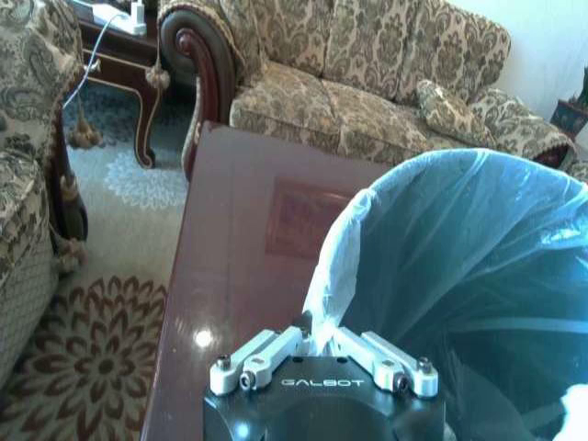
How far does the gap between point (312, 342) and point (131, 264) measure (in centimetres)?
123.9

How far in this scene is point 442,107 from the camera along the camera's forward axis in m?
1.807

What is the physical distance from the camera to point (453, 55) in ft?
6.708

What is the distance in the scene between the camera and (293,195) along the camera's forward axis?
85.6 centimetres

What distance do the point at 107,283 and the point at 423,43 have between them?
208.1cm

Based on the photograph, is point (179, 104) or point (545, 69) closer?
point (179, 104)

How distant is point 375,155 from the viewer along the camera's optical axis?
153.9cm

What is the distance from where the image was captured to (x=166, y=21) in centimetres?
119.9

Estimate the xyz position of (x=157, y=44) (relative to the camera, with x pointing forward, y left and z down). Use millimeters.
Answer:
(1277, 614, -585)

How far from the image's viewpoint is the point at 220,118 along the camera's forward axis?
137.9cm

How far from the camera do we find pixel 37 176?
74.2cm

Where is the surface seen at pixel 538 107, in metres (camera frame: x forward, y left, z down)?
(2.665, -2.146, -0.796)

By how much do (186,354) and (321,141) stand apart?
3.686ft

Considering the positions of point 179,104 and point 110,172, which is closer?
point 110,172

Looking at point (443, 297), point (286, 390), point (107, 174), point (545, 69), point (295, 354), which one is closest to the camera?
point (286, 390)

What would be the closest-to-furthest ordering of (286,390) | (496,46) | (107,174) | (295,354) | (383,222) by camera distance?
1. (286,390)
2. (295,354)
3. (383,222)
4. (107,174)
5. (496,46)

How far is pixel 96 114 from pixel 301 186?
1.487 meters

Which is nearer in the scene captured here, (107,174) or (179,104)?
(107,174)

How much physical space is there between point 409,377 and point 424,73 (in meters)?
2.235

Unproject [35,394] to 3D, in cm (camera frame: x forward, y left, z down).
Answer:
(84.6, 75.8, 36.4)

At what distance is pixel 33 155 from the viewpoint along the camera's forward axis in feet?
2.518

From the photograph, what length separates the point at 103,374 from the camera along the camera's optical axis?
3.030ft

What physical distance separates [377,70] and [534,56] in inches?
60.30
